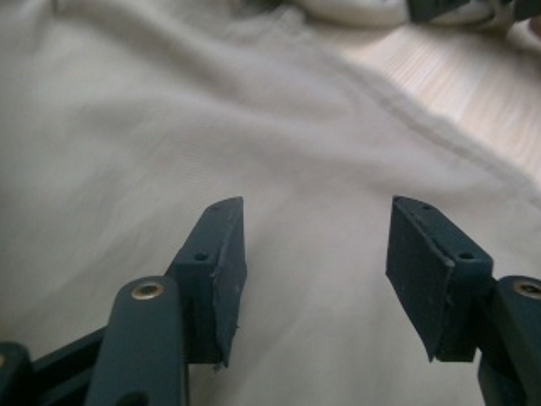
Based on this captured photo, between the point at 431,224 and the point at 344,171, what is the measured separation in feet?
0.304

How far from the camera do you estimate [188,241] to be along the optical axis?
79 mm

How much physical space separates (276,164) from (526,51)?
28.9 cm

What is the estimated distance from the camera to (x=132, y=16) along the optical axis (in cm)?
17.8

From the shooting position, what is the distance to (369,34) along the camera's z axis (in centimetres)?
24.8

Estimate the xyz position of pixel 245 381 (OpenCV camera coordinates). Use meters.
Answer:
(-0.007, 0.055, 0.112)

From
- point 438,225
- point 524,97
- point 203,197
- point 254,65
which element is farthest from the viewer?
point 524,97

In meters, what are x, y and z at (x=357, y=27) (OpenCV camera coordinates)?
(0.060, -0.120, 0.249)

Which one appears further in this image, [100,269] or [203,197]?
[203,197]

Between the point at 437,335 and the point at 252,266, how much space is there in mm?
75

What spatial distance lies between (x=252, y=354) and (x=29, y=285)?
0.072m

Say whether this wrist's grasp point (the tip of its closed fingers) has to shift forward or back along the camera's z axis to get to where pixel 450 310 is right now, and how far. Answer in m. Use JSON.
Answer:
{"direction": "back", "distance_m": 0.042}

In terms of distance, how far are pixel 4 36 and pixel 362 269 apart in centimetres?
17.8

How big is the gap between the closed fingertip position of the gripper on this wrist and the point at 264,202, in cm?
4.4

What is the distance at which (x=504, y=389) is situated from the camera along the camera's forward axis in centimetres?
6.1

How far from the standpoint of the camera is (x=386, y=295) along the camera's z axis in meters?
0.145

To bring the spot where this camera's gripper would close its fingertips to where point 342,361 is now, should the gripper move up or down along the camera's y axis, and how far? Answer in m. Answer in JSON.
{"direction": "down", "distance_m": 0.048}

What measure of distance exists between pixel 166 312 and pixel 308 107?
0.497ft

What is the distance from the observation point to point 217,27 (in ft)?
0.652

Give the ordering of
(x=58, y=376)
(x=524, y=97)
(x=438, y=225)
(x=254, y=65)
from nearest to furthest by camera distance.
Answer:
(x=58, y=376) → (x=438, y=225) → (x=254, y=65) → (x=524, y=97)

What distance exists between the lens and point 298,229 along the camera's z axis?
0.151 m

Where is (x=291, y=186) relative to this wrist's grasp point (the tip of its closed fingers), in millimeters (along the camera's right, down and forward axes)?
(-4, -15, 48)

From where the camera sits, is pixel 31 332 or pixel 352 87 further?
pixel 352 87

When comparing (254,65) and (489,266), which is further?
(254,65)

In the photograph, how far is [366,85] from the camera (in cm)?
21.6

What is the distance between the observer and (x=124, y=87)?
16.1 centimetres

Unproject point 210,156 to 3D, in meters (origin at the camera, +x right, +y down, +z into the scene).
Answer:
(-0.025, -0.020, 0.158)
